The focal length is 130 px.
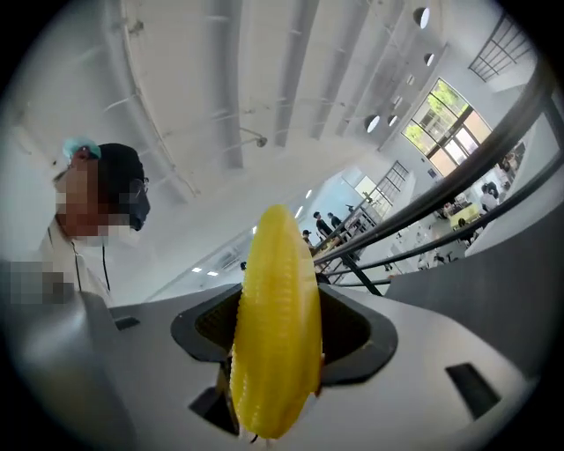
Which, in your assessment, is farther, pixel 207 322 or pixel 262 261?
pixel 262 261

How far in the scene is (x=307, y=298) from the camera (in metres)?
0.07

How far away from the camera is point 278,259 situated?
7.5cm

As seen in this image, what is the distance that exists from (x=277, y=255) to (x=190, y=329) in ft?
0.18

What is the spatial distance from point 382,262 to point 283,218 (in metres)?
0.84

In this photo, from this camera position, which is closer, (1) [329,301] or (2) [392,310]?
(2) [392,310]

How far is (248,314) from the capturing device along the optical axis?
0.06 metres

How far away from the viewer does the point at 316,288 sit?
0.08 metres

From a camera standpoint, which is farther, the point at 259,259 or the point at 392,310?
the point at 259,259

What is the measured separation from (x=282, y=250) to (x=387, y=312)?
0.07m

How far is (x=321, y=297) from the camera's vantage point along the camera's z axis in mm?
77

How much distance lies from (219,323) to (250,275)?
0.03m

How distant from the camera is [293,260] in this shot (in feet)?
0.26

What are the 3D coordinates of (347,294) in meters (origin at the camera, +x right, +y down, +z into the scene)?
(0.038, 0.042, 0.068)

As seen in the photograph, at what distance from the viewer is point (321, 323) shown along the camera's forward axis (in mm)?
69

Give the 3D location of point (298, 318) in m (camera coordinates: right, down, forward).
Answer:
(0.008, 0.049, 0.060)

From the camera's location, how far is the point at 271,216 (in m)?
0.10

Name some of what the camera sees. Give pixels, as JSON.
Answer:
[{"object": "cob", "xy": [278, 352]}]
